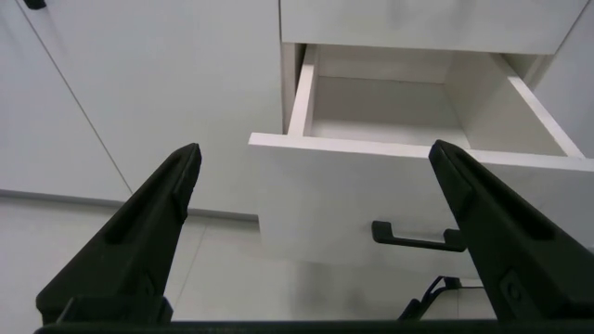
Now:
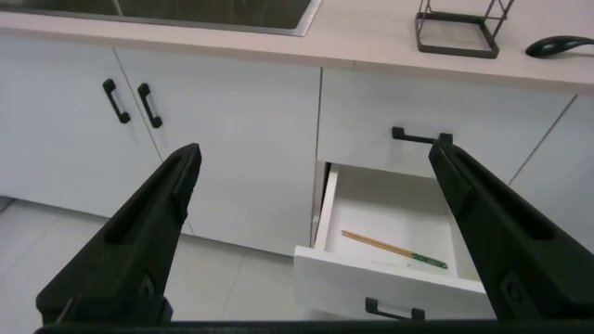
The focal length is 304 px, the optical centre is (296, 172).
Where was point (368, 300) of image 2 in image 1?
[375, 224]
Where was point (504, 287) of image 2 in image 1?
on the gripper
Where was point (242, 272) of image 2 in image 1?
[204, 245]
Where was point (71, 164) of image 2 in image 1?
out of view
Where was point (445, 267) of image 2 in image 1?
hidden
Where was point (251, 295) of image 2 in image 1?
[217, 272]
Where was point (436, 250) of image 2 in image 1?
hidden
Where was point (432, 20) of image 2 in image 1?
out of view
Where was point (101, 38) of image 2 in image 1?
out of view
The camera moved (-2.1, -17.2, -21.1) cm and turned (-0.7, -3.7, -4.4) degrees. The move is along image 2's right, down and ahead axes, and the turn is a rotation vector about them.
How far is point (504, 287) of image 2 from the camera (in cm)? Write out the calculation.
Match in image 1: it moves with the camera, so can't triangulate
Depth ≈ 8.4 cm
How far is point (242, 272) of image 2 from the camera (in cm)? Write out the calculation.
Match in image 1: (204, 245)
Lens distortion: small
Without the rotation = (204, 245) rotated by (0.7, 3.7, 4.4) degrees = (220, 233)
Parallax in y = 233 − 272 = -39 px
Pixels from centre = 233 − 172 = 61 px
Depth = (focal length × move down − pixels from centre × move ahead) / parallax = (304 × (-17.2) − 61 × (-21.1)) / (-39) = (-5228.8 − (-1287.1)) / (-39) = -3941.7 / (-39) = 101.1 cm
